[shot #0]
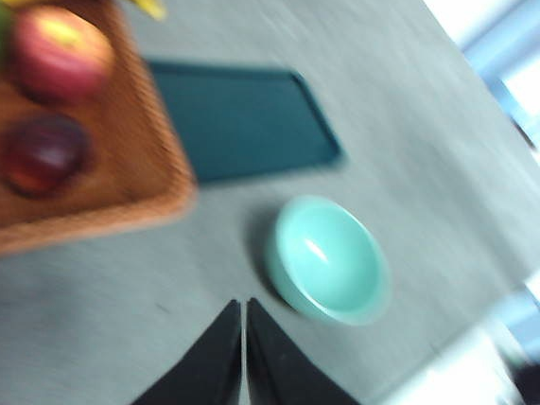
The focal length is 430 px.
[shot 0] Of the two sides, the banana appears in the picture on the left.
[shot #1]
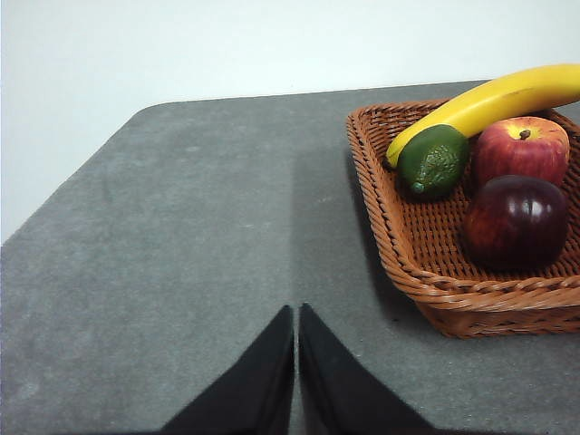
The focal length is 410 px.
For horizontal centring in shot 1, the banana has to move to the left.
